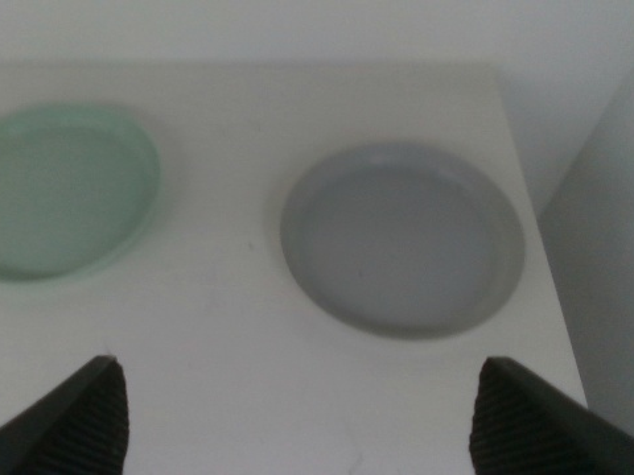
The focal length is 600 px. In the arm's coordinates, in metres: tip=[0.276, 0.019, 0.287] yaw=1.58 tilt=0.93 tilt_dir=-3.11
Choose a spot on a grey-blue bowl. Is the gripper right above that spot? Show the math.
Grey-blue bowl: at (403, 238)
Where the gripper would land: below the image
Gap right in the image ≈ 0.087 m
Gap up in the image ≈ 0.219 m
Image right, in the arm's axes = (cos(yaw), sin(yaw)) = (cos(1.58), sin(1.58)) = (-0.009, 1.000)
Image up, in the arm's axes = (-sin(yaw), cos(yaw)) = (-1.000, -0.009)
Move = gap right * image right + gap up * image up = 0.087 * (-0.009, 1.000) + 0.219 * (-1.000, -0.009) = (-0.220, 0.085) m
New position = tip + move = (0.276, 0.019) + (-0.220, 0.085) = (0.056, 0.104) m
Distance to move = sqrt((-0.220)^2 + 0.085^2) = 0.236 m
Lined up (within 0.02 m)? 0.236 >= 0.02, so no
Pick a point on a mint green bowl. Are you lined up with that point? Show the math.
Mint green bowl: at (44, 191)
Where the gripper would land: below the image
Gap right in the image ≈ -0.208 m
Gap up in the image ≈ 0.264 m
Image right, in the arm's axes = (cos(yaw), sin(yaw)) = (cos(1.58), sin(1.58)) = (-0.009, 1.000)
Image up, in the arm's axes = (-sin(yaw), cos(yaw)) = (-1.000, -0.009)
Move = gap right * image right + gap up * image up = -0.208 * (-0.009, 1.000) + 0.264 * (-1.000, -0.009) = (-0.262, -0.210) m
New position = tip + move = (0.276, 0.019) + (-0.262, -0.210) = (0.014, -0.191) m
Distance to move = sqrt((-0.262)^2 + (-0.210)^2) = 0.336 m
Lined up (within 0.02 m)? 0.336 >= 0.02, so no
